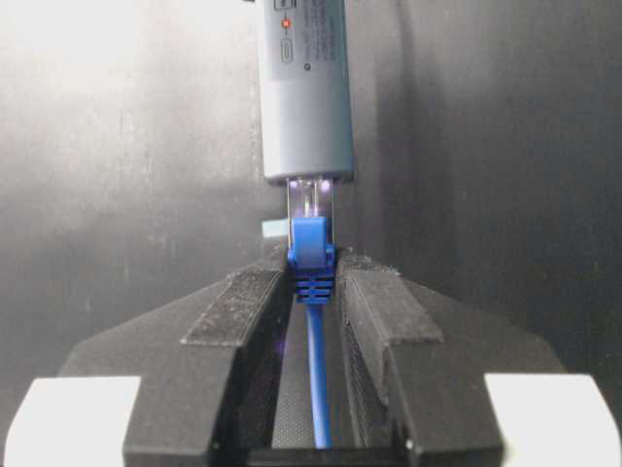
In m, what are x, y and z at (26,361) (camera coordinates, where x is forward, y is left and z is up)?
(0.229, 0.102, -0.043)

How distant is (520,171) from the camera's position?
22.8 centimetres

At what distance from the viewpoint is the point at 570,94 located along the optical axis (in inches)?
9.16

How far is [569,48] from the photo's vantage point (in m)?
0.237

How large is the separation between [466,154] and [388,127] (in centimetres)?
3.0

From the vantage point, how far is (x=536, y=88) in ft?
0.766

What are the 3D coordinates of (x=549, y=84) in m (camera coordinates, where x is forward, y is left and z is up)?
(0.234, -0.090, 0.058)

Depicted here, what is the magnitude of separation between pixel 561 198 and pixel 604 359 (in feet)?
0.190

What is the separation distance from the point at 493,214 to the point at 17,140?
181 mm

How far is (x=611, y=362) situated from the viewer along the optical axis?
21.8cm

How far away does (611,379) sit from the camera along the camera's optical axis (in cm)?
21.8

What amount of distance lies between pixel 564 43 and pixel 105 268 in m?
0.190

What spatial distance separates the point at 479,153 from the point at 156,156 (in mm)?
120

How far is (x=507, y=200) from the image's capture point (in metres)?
0.226

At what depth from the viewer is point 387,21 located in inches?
9.40

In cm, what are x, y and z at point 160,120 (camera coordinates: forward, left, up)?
(24.1, 5.6, 4.7)

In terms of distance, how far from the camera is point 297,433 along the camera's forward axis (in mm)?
221

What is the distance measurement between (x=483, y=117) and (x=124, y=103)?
135mm
